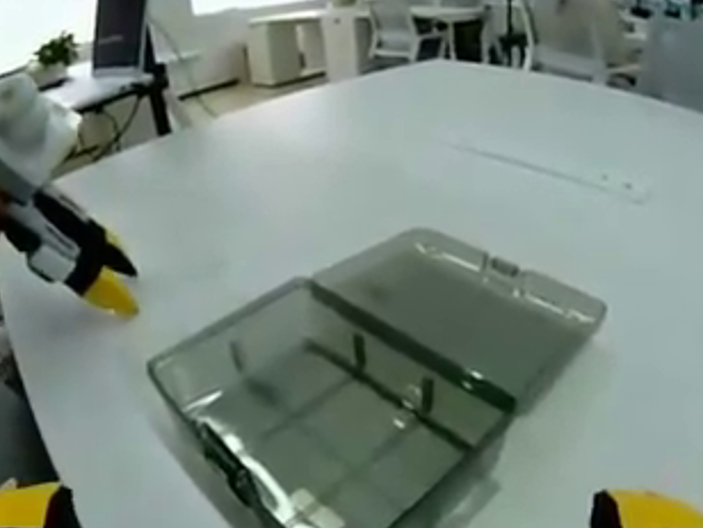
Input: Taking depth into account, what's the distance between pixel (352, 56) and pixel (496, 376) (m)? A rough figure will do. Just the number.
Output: 3.86
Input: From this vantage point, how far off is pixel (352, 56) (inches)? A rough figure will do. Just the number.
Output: 145
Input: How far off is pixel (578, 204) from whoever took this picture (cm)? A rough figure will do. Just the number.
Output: 47
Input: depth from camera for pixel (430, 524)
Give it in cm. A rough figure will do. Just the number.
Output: 20
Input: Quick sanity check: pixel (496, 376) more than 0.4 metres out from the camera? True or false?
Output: False
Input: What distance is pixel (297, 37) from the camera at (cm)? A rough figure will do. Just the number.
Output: 448
